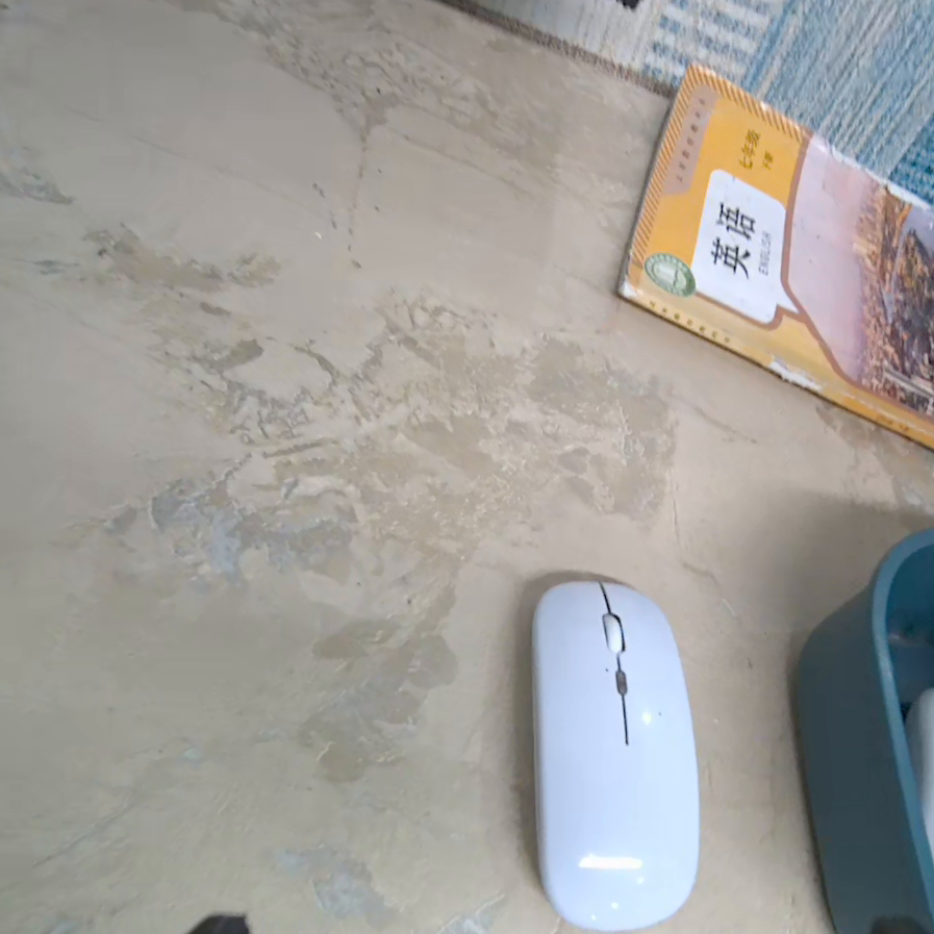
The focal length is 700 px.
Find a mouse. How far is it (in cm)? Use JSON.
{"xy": [615, 734], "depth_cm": 22.5}
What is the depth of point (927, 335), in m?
0.394
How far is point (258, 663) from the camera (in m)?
0.226
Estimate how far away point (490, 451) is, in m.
0.287
